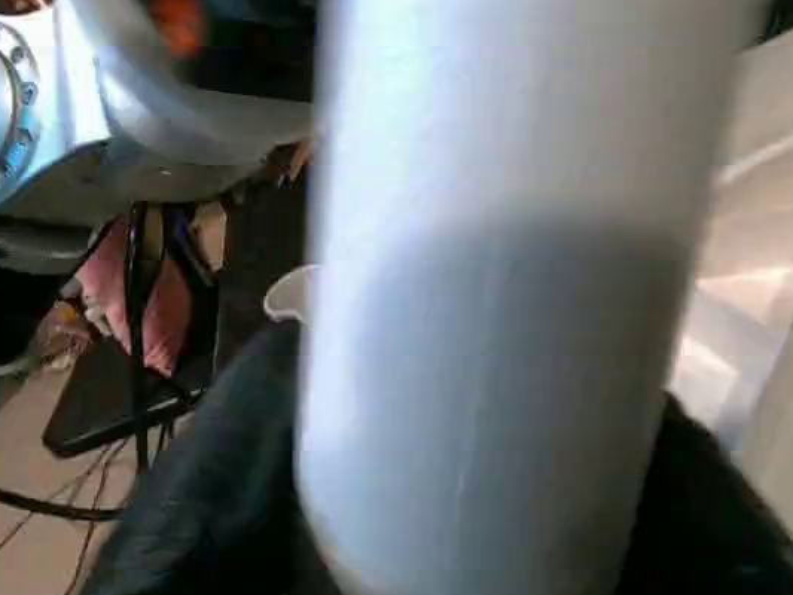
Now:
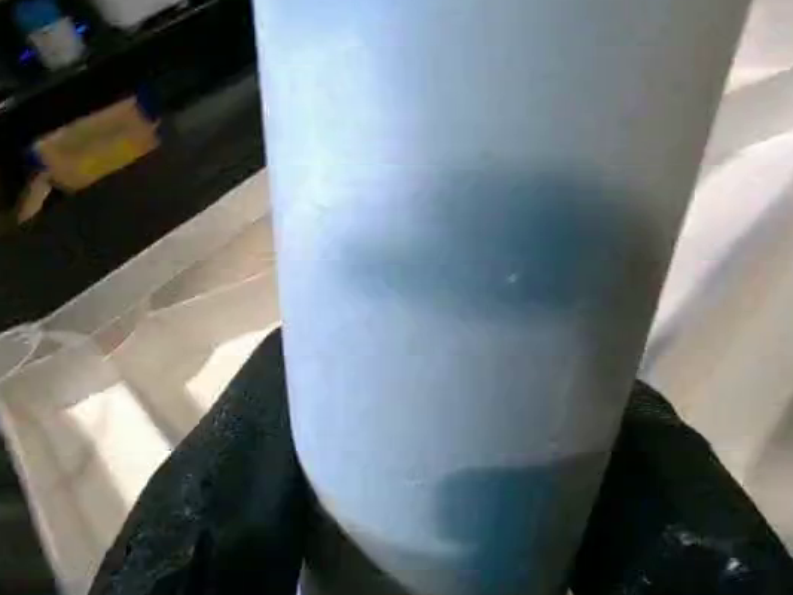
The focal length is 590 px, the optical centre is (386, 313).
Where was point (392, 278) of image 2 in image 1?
moved
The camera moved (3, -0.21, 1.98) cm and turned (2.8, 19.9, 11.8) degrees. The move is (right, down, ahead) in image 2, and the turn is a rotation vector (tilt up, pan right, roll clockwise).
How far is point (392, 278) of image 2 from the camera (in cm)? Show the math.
Match in image 1: it moved, so can't triangulate
Estimated depth ~ 5.4 cm
